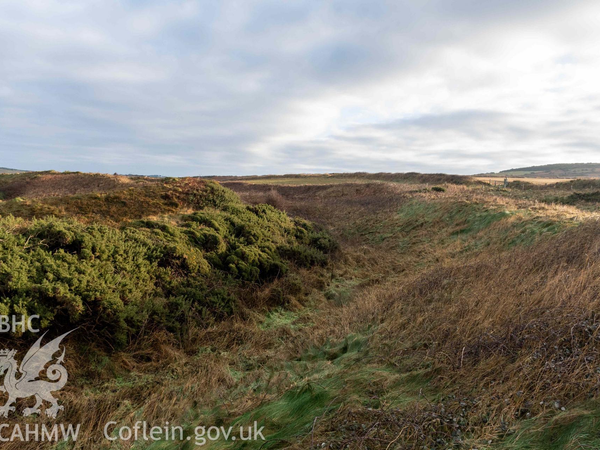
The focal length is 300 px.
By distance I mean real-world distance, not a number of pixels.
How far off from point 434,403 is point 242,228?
7805 millimetres

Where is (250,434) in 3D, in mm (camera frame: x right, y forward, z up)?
(-467, 2922, -2018)

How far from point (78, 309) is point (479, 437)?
513 cm

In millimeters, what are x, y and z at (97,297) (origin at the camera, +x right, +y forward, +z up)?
(-3164, 4881, -1144)

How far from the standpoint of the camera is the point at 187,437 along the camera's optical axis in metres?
3.13

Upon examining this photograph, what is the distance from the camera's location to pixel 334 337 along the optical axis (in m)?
5.27

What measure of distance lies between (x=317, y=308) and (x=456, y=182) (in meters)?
39.4

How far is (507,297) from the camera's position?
4.39 m

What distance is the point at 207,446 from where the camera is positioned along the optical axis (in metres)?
2.90

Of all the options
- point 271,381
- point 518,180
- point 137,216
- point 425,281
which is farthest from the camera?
point 518,180

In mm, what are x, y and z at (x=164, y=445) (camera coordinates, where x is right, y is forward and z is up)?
(-1343, 3060, -2198)

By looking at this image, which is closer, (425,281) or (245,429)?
(245,429)

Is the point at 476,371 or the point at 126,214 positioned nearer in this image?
the point at 476,371

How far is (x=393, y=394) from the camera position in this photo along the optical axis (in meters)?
2.97

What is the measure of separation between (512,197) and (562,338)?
20280 millimetres

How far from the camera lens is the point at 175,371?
4740 millimetres

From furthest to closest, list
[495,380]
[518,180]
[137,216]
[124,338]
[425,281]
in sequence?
[518,180] → [137,216] → [425,281] → [124,338] → [495,380]

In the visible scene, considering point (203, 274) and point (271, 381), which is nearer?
point (271, 381)

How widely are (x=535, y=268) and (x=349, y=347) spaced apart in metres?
4.06

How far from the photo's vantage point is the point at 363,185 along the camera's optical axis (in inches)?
1337

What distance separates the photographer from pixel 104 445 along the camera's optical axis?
3.21 m

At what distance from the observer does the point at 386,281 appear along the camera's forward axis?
28.9 feet

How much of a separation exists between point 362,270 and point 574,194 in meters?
20.3
